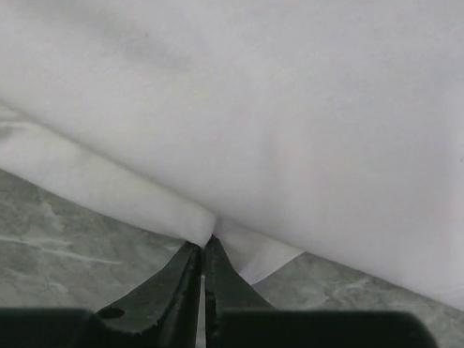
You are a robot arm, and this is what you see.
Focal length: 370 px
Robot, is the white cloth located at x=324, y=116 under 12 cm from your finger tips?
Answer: yes
